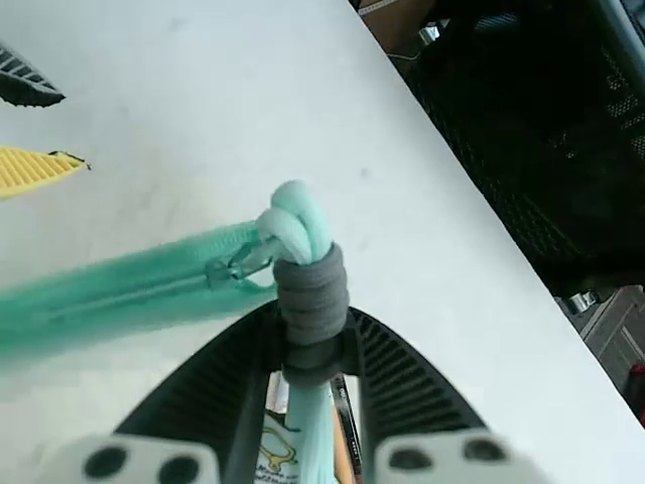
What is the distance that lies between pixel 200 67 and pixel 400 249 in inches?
10.48

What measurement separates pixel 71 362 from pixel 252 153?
230 millimetres

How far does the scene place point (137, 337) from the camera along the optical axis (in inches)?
13.08

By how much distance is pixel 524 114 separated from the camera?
624 millimetres

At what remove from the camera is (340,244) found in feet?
1.445

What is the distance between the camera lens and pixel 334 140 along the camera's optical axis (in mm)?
480

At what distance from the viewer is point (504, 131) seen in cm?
66.1

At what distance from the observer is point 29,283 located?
1.033ft

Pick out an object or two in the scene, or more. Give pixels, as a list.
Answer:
- mint-green pull cord (301,237)

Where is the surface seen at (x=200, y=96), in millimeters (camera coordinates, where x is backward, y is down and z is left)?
(-427, -137, 123)

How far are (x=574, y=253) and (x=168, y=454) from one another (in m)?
0.707

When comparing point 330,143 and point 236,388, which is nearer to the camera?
point 236,388

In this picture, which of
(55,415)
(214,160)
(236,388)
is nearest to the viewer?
(236,388)

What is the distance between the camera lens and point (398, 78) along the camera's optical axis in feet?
1.807

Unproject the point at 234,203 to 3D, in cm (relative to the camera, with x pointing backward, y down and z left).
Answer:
(-40.8, -3.5, 8.7)

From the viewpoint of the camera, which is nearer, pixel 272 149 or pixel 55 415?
pixel 55 415

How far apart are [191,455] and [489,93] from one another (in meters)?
0.681

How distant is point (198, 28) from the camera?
45.1 cm
